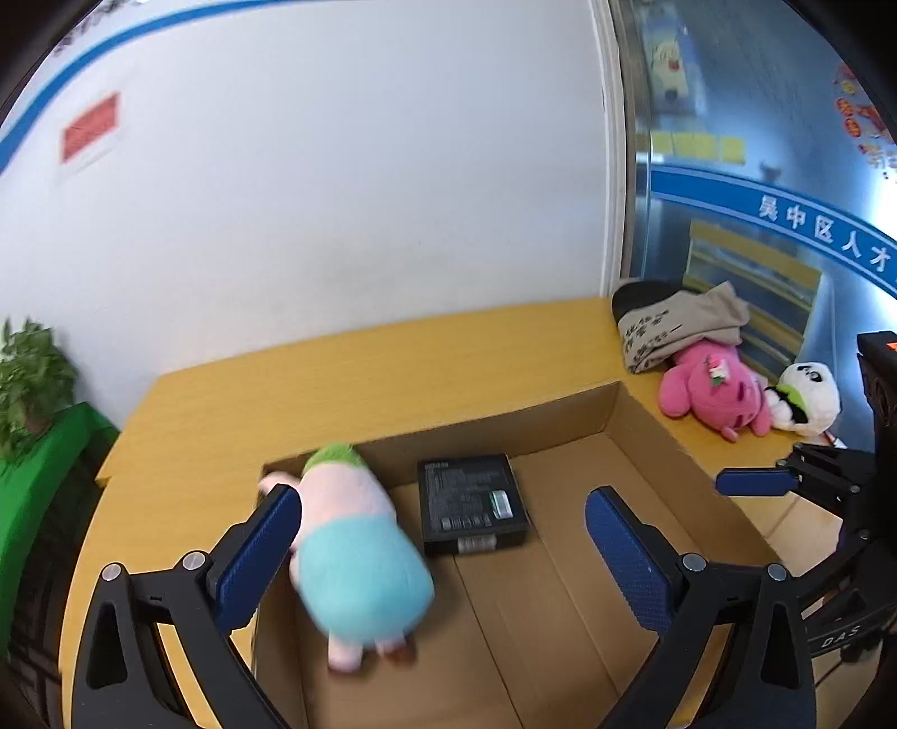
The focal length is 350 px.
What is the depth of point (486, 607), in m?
0.27
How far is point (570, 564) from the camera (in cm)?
29.7
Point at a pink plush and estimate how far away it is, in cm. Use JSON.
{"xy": [712, 393], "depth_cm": 41.1}
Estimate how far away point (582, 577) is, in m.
0.28
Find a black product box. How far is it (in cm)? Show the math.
Position in the image: (471, 502)
Edge pixels: (420, 509), (522, 500)
Span in the image = √((522 - 420)² + (509 - 500)²) = 102 px
Real span ≈ 10.1 cm
Depth = focal length × real span / span in the image = 350 × 10.1 / 102 = 34.7 cm
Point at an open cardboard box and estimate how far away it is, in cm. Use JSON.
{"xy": [645, 418], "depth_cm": 37.2}
